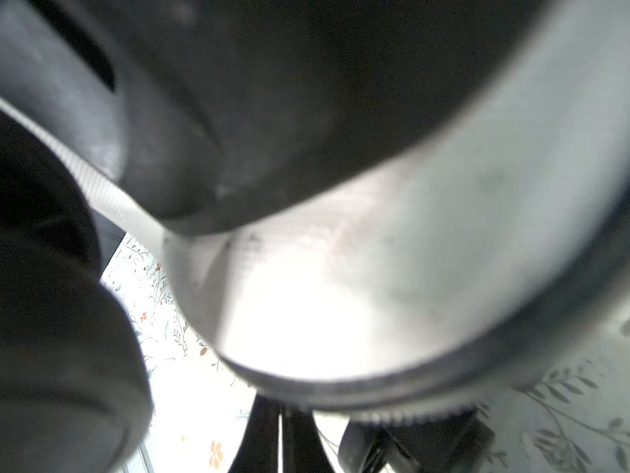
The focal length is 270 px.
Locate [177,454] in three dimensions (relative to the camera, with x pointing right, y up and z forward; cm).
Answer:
(-12.8, -18.8, 23.3)

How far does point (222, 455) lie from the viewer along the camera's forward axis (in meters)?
0.209

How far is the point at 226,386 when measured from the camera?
0.236 metres

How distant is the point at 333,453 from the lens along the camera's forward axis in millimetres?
62

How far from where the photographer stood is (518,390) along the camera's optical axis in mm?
143

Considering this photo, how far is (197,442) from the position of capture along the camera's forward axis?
22.7 cm

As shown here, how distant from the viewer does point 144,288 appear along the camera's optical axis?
40.0 cm

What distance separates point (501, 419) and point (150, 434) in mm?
310

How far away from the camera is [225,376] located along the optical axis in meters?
0.241

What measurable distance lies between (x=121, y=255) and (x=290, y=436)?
61.3cm

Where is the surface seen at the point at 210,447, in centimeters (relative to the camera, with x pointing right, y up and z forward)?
(-9.0, -16.7, 21.8)

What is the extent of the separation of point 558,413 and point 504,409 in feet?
0.063

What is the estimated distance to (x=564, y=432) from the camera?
0.131 metres

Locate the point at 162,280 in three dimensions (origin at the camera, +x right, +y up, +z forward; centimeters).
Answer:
(-23.6, -6.3, 38.1)

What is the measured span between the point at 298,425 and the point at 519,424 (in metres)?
0.127

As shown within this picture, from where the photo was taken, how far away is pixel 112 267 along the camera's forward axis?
522 millimetres
